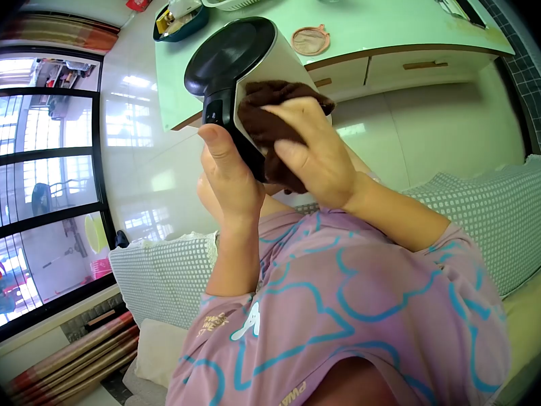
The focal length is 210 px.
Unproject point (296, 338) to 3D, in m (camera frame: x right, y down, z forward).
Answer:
(0.028, 0.136, 0.175)

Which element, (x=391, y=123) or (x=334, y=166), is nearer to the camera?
(x=334, y=166)

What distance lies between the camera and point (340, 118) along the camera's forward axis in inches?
31.50

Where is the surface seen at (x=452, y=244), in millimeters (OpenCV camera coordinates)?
(252, 54, 198)

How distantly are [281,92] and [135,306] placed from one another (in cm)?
125.2

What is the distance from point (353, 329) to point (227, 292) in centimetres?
20.1

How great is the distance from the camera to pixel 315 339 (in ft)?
0.553

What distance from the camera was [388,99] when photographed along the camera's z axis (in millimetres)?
710

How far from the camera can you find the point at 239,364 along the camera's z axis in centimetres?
16.7

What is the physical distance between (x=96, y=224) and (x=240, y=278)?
1886 millimetres

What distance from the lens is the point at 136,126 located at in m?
3.500

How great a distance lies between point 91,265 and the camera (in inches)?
60.38

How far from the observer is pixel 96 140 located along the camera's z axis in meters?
1.322

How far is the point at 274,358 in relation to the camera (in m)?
0.162

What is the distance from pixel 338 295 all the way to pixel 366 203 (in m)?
0.111

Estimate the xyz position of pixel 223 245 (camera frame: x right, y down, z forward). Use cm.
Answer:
(-6.2, 5.6, 26.4)

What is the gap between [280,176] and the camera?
217 mm

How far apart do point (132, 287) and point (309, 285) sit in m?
1.052

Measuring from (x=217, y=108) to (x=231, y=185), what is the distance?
2.98 inches

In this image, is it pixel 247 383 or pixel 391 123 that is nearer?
pixel 247 383
